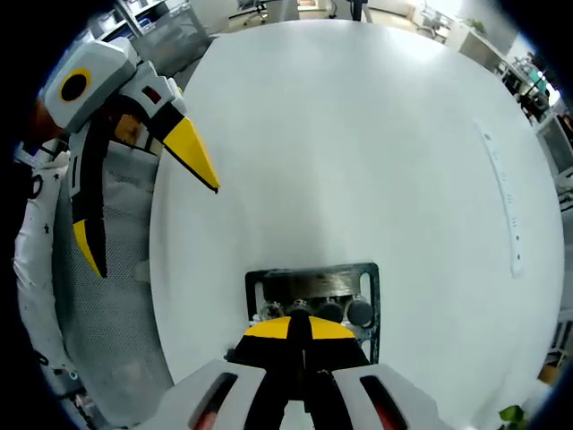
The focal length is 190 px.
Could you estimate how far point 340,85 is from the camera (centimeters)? 23.4 cm.
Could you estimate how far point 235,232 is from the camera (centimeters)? 20.7 cm.
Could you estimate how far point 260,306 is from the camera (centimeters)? 18.7 cm.
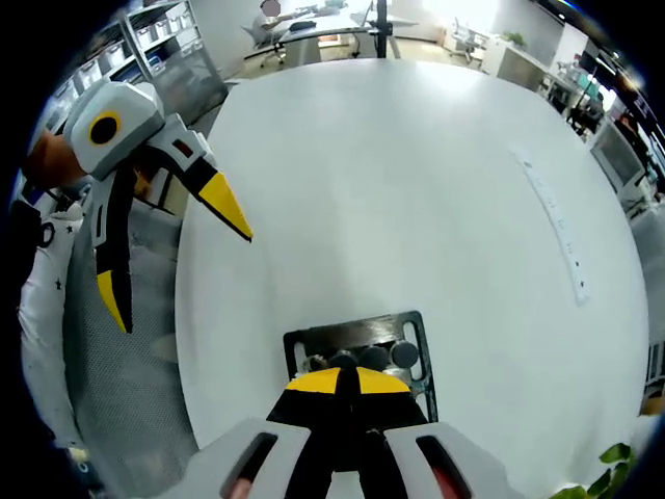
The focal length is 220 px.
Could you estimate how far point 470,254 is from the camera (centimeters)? 23.0 cm.
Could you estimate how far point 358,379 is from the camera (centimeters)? 9.0 cm.
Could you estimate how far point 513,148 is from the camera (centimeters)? 29.3 cm.
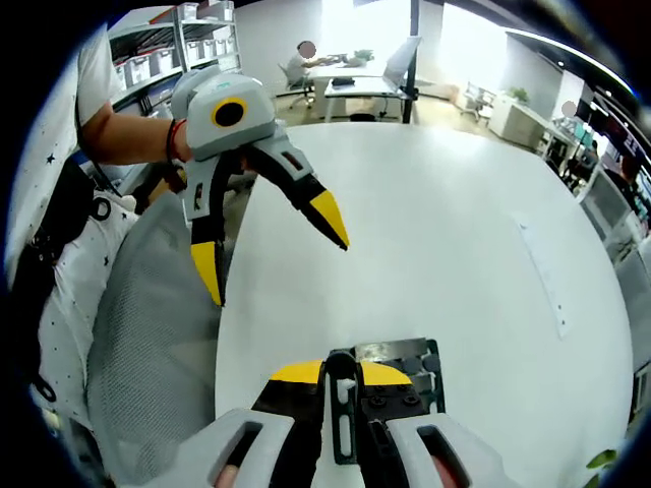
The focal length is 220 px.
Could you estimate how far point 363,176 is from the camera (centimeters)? 44.2 cm.
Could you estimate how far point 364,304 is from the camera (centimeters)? 28.7 cm.
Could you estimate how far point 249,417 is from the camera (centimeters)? 4.9 cm.
